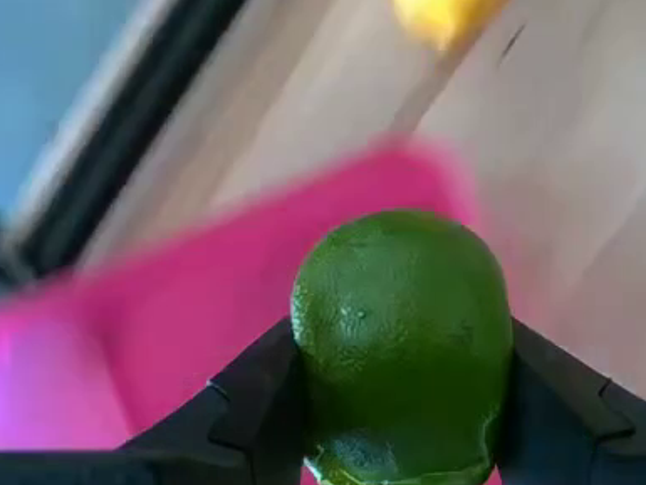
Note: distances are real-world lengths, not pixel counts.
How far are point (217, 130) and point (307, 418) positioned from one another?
180mm

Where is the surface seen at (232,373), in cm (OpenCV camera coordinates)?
(-1.3, 1.9, 7.8)

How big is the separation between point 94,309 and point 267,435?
0.483 feet

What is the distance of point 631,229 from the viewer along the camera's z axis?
202 mm

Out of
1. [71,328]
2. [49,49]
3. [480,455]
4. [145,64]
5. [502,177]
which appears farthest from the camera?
[49,49]

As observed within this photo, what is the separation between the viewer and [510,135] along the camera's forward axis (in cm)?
21.4

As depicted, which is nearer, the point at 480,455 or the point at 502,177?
the point at 480,455

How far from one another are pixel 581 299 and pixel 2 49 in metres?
1.468

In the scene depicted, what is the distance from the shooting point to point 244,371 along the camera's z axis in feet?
0.258

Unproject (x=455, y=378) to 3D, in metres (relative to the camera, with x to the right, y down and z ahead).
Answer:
(0.020, 0.021, 0.082)

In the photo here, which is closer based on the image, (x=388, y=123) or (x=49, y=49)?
(x=388, y=123)

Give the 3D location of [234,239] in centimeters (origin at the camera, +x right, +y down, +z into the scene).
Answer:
(-3.1, -0.1, 19.4)

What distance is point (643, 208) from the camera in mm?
201

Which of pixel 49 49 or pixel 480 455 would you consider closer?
pixel 480 455

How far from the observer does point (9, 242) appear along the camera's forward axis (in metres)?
0.248

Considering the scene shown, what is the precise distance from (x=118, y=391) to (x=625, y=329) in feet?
0.620

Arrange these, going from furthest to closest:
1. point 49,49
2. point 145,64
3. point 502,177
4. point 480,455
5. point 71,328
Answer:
point 49,49
point 145,64
point 502,177
point 71,328
point 480,455

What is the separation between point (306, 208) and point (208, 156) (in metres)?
0.078

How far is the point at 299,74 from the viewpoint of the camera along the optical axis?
0.236 m

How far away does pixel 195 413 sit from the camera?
6.6 centimetres

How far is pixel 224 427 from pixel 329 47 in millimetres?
200

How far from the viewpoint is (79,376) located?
19.4 cm

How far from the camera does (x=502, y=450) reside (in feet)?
0.276
